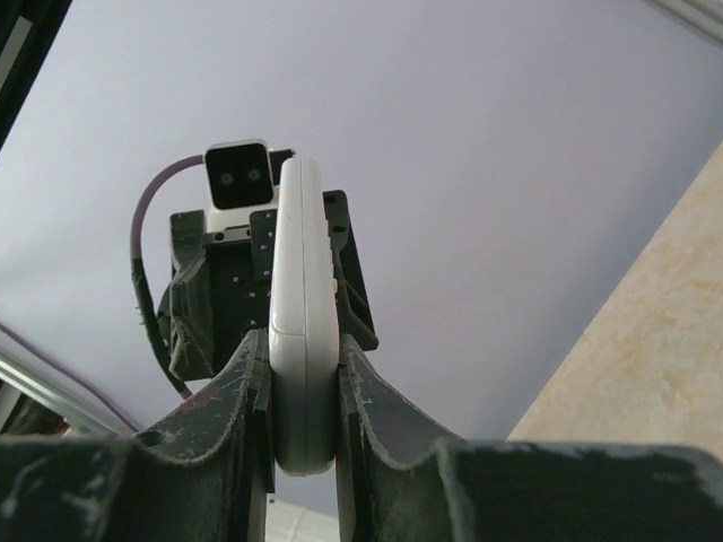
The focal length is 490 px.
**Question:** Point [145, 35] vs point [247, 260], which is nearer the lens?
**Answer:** Point [247, 260]

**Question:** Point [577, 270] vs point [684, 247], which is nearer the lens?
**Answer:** Point [684, 247]

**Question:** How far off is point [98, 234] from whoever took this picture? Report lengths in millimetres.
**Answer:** Approximately 763 millimetres

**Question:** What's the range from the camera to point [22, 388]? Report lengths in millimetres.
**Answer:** Approximately 779 millimetres

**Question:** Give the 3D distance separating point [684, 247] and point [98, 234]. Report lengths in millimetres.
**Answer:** Approximately 840 millimetres

